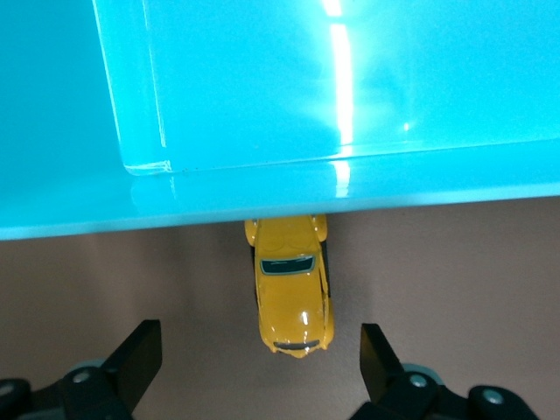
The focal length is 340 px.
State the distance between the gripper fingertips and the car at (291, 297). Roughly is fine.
0.03 m
